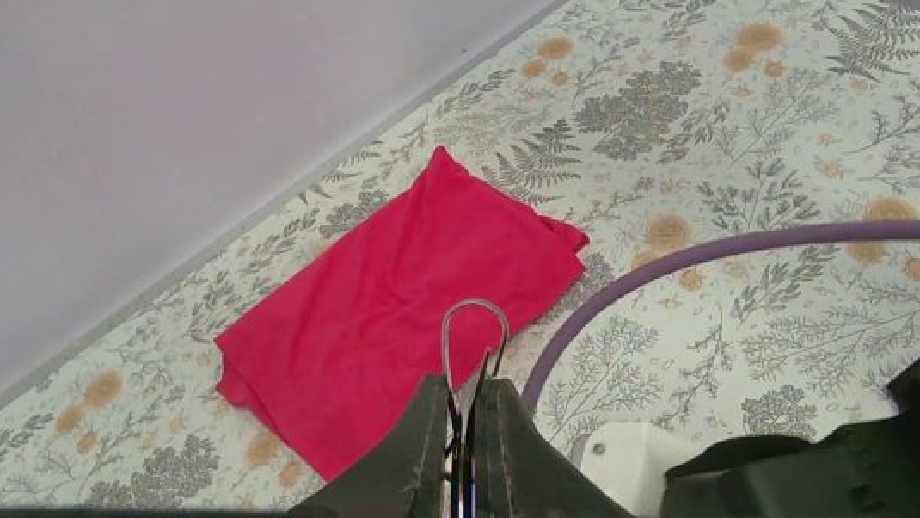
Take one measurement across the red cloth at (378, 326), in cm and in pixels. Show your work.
Physical size ≈ 30.4 cm
Endpoints: (266, 423), (522, 203)
Size in pixels = sqrt((522 - 266)^2 + (423 - 203)^2) = 338 px
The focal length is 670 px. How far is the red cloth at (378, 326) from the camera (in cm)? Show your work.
Distance = focal length * physical size / size in pixels = 670 * 30.4 / 338 = 60.3 cm
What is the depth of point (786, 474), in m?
0.21
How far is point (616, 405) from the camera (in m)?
0.53
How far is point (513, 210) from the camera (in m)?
0.63
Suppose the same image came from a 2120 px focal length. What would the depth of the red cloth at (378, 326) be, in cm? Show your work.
Distance = focal length * physical size / size in pixels = 2120 * 30.4 / 338 = 190.7 cm
